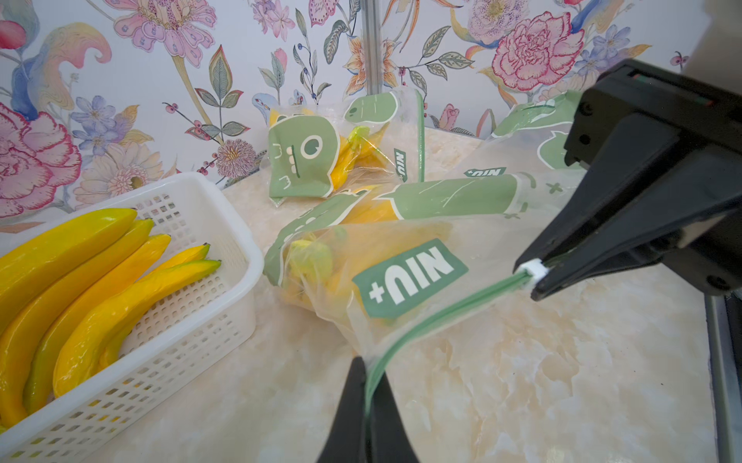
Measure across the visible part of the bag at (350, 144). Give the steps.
Real size ≈ 28.7 cm
Endpoints: (269, 158), (423, 132)
Size in pixels = √((423 - 269)² + (158 - 132)²) = 156 px
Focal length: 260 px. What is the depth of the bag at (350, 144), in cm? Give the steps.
Depth = focal length · real size / size in pixels = 260 · 28.7 / 156 = 47.8 cm
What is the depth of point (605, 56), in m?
0.47
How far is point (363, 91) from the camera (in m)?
0.80
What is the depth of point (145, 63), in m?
0.41
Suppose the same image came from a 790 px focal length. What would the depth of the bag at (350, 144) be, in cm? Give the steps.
Depth = focal length · real size / size in pixels = 790 · 28.7 / 156 = 145.3 cm
